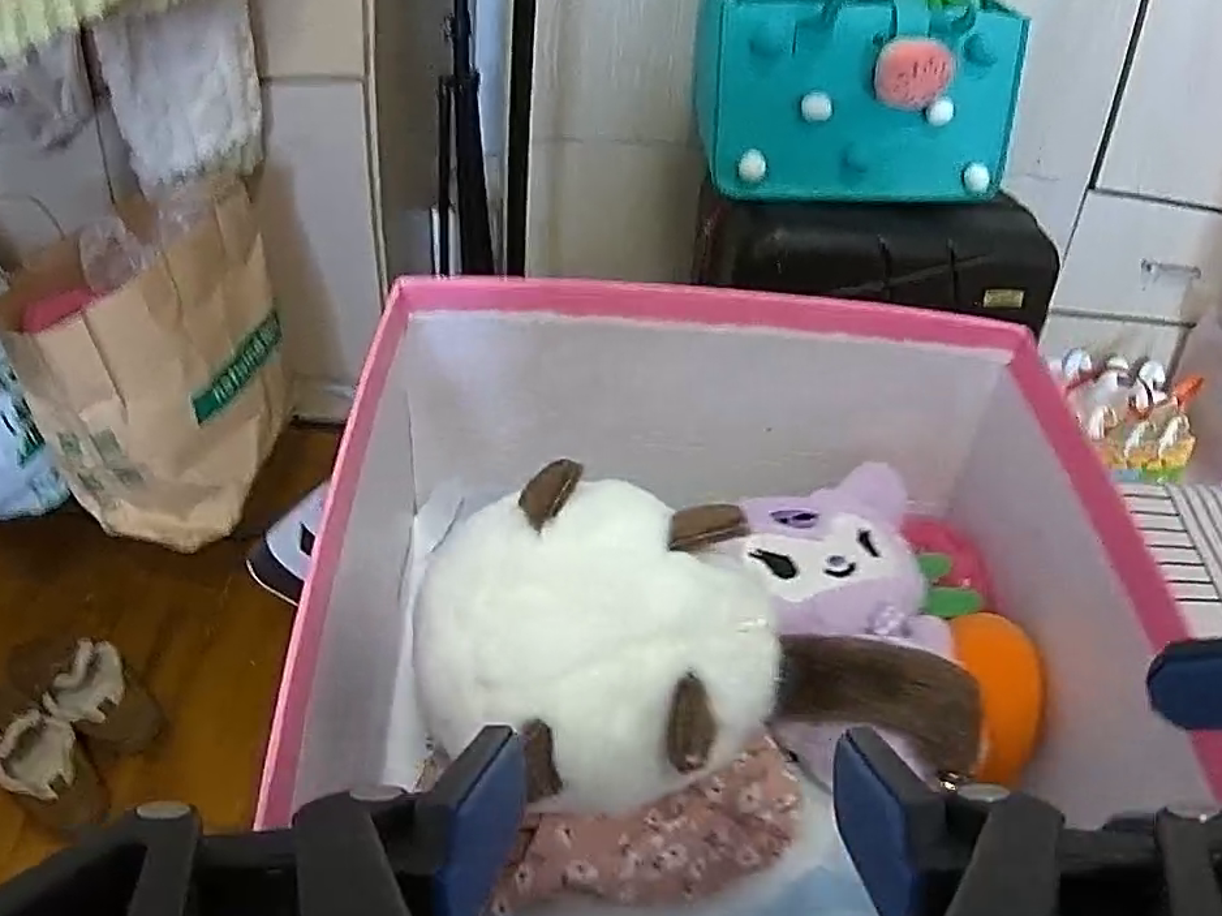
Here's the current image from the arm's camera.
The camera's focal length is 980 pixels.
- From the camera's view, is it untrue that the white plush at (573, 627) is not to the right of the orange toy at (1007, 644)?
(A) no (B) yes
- (A) no
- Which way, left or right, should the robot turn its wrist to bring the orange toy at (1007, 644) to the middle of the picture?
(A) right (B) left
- (A) right
